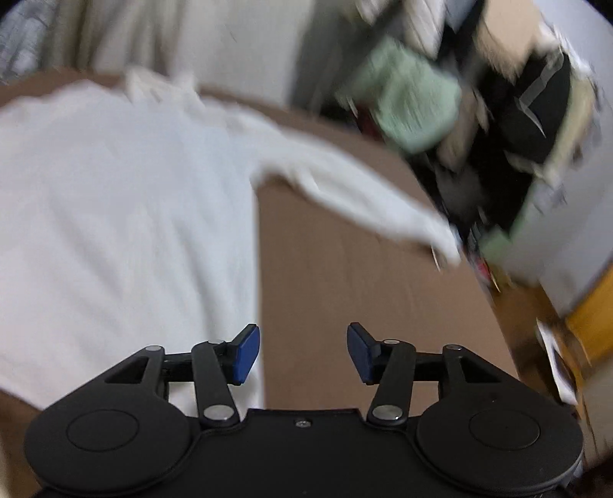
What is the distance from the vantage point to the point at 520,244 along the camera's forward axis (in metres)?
1.755

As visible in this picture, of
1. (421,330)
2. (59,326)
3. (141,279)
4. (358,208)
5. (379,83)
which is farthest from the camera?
(379,83)

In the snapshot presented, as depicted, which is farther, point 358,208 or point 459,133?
point 459,133

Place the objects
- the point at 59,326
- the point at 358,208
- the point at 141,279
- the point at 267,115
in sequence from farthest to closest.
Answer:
1. the point at 267,115
2. the point at 358,208
3. the point at 141,279
4. the point at 59,326

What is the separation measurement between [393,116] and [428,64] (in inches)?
12.07

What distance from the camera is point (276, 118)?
0.637 m

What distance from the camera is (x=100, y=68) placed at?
756 mm

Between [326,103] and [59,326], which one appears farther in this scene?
[326,103]

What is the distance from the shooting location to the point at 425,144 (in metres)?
1.171

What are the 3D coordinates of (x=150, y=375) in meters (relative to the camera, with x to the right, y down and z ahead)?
(-0.044, 0.033, 0.070)

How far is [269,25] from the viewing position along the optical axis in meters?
0.808

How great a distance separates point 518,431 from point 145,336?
223 millimetres

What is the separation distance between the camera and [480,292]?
416 mm

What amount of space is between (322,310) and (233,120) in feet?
1.368

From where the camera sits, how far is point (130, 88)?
453mm

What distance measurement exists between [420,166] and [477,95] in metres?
0.512

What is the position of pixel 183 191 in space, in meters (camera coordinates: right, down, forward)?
(-0.140, -0.084, 0.312)

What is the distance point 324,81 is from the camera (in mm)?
1092

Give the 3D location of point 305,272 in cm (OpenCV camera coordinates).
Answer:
(0.4, 1.0, 30.6)

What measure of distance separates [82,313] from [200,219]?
15.8cm

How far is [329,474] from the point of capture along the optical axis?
0.132ft

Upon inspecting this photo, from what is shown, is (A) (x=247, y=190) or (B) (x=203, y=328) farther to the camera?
(A) (x=247, y=190)

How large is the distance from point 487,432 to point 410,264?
0.368 meters
